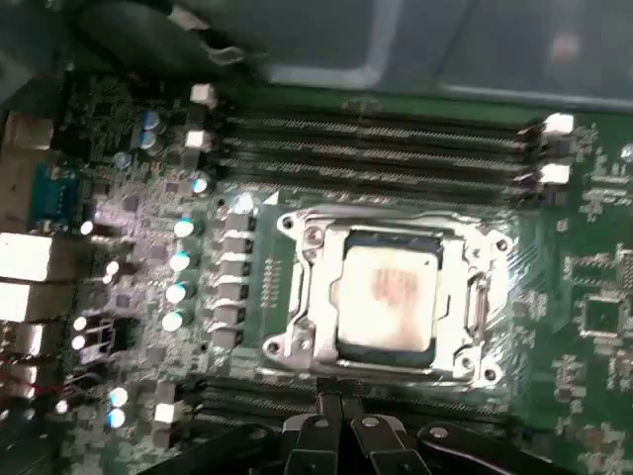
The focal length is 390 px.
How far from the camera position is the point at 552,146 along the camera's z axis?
175 mm

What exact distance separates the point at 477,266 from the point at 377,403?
0.076m

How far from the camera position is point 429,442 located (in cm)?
9.4

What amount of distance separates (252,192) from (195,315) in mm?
63

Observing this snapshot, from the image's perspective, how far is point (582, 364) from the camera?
0.171 m

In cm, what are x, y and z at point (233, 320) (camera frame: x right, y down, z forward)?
(-3.7, 3.5, 17.6)

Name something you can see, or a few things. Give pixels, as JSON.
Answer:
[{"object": "cpu cover", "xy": [319, 281]}]

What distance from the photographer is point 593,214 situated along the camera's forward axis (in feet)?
0.592

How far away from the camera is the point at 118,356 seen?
0.181 metres

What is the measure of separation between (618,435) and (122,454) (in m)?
0.220

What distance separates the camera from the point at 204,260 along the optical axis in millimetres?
185

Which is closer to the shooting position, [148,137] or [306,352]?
[306,352]

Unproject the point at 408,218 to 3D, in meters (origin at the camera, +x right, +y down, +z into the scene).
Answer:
(0.043, -0.011, 0.182)

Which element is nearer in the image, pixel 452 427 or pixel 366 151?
pixel 452 427

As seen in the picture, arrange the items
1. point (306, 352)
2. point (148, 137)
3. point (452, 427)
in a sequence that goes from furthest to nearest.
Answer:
point (148, 137) → point (306, 352) → point (452, 427)

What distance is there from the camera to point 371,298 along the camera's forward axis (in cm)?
17.7

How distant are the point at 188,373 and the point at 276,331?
0.045 m

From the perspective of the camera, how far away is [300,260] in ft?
0.588
